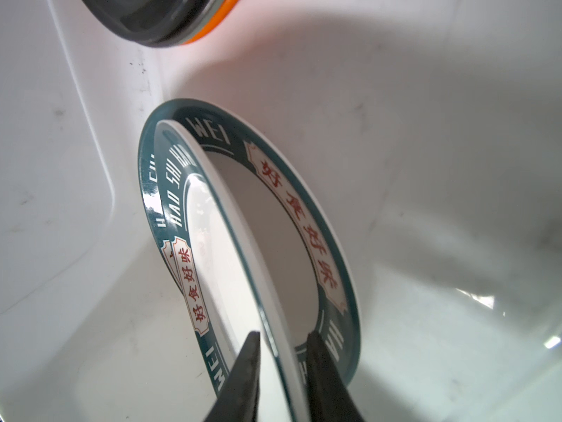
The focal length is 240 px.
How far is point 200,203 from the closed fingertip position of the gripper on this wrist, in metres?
0.082

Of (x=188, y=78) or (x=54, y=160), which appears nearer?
(x=188, y=78)

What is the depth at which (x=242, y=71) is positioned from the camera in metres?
0.098

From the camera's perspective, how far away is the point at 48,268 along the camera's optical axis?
168 millimetres

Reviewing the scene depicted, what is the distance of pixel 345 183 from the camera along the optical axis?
9.1 cm

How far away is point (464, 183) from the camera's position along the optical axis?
0.221 ft

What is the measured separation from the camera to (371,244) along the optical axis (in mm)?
96

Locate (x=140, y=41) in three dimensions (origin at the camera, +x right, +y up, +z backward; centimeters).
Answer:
(-5.5, 6.3, -9.3)

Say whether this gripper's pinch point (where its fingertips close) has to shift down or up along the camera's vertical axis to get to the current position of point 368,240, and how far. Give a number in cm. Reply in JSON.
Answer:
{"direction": "up", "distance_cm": 3.8}

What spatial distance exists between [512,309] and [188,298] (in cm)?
18.3

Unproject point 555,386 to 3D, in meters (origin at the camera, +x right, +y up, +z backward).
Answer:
(0.085, -0.051, -0.073)

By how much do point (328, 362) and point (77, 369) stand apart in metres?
0.227

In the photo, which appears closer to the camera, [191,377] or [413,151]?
[413,151]

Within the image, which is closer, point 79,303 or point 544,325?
point 544,325

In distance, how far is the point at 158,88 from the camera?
0.493 ft

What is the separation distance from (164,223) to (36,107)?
0.092 meters

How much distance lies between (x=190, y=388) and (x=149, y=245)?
0.119 metres

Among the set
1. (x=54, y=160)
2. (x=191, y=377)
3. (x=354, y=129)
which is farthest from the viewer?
(x=191, y=377)

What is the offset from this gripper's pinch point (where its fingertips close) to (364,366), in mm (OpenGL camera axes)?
(45, -29, -32)

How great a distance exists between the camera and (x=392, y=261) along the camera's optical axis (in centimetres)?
9.2

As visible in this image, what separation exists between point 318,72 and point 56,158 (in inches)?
6.79

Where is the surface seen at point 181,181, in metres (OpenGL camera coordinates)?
(-0.055, 0.015, -0.132)

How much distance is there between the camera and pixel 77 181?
0.164m

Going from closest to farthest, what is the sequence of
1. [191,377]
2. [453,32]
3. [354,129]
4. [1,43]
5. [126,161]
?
[453,32]
[354,129]
[1,43]
[126,161]
[191,377]

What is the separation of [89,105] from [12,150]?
0.046m

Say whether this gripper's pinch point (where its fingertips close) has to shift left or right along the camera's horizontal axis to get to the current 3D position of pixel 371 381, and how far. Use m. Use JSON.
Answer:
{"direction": "right", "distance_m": 0.049}

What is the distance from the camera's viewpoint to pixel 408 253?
0.087 meters
